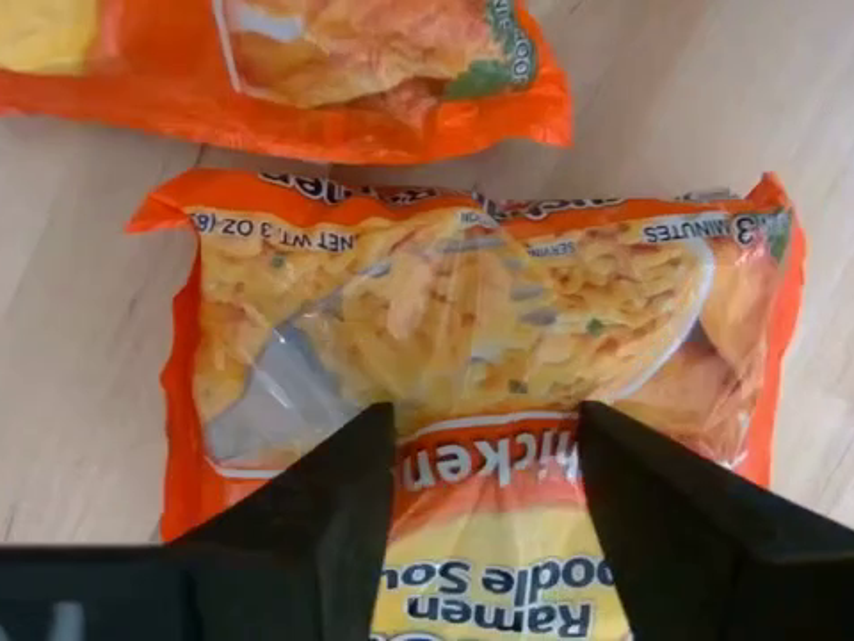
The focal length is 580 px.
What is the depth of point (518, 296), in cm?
9.5
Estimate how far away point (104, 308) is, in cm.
11.6
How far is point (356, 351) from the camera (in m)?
0.096
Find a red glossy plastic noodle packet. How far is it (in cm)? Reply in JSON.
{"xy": [475, 310], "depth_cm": 9.5}
